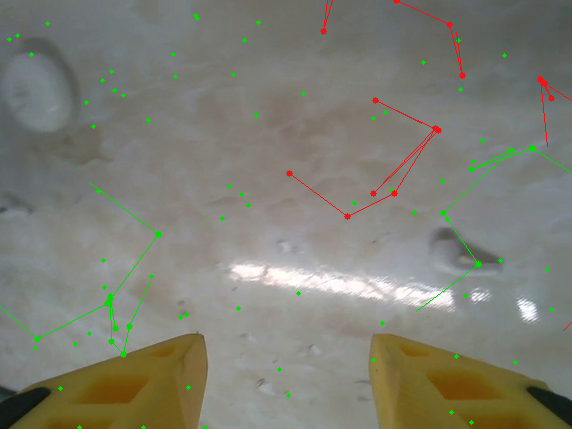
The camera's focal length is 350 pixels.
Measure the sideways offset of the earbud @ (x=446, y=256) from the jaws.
The left-right offset of the earbud @ (x=446, y=256) with respect to the end effector is 82 mm to the right.
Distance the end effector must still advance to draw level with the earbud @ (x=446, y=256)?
Depth-wise, along the approach, the earbud @ (x=446, y=256) lies in front of the fingers by 84 mm.
